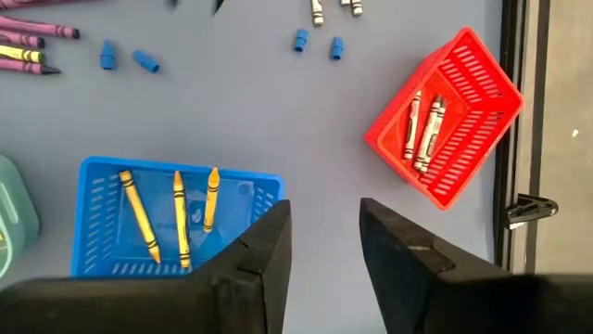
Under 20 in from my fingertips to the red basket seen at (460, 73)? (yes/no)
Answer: Yes.
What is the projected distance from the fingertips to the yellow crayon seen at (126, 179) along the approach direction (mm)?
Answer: 145 mm.
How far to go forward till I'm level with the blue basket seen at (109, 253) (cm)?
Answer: 12.4 cm.
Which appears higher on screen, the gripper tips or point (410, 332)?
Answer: The gripper tips.
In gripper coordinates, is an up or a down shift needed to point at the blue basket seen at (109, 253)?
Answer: Down.
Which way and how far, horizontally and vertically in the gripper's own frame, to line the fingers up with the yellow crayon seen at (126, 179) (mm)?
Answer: Left: 161 mm, down: 48 mm.
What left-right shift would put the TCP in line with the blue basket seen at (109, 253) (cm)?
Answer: Left: 17.7 cm.
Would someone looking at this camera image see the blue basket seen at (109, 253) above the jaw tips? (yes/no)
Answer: No.
